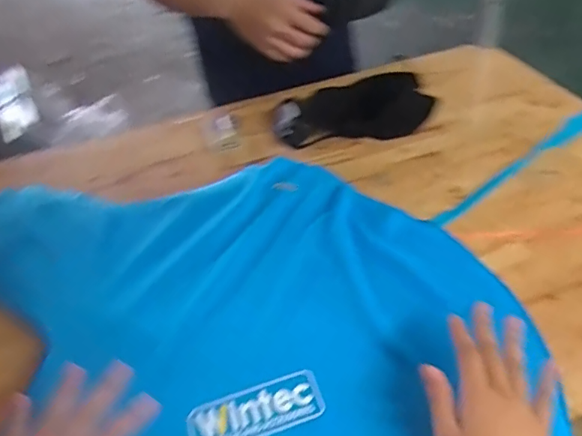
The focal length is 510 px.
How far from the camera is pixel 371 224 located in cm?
67.0

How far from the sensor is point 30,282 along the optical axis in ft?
2.202

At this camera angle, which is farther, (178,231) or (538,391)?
(178,231)

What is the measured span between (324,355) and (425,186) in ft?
1.202

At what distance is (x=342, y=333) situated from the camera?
0.545 meters

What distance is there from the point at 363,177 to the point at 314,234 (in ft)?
0.630

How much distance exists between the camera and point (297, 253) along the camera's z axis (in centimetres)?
64.0

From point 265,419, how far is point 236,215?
29.9cm

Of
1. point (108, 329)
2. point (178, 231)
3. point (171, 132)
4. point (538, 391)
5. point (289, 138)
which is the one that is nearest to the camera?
point (538, 391)

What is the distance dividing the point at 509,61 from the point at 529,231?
0.494 metres

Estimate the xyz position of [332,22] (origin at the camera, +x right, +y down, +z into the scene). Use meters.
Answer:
(0.093, -0.436, 1.127)

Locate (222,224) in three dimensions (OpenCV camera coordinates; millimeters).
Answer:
(-94, 9, 700)

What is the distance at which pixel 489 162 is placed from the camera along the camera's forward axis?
0.820 meters

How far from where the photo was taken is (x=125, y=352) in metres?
0.567

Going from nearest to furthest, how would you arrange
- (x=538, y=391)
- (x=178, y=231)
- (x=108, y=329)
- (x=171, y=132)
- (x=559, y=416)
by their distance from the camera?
(x=538, y=391) < (x=559, y=416) < (x=108, y=329) < (x=178, y=231) < (x=171, y=132)

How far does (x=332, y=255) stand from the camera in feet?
2.069

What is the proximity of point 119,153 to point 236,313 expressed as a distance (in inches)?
21.47

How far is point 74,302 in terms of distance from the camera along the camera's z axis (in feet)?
2.079

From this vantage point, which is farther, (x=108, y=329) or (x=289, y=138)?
(x=289, y=138)

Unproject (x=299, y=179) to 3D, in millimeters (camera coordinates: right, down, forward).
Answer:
(13, -57, 741)

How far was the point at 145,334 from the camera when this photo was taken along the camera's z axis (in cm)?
58.0

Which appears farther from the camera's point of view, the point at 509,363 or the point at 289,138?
the point at 289,138

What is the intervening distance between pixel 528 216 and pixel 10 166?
2.798 ft
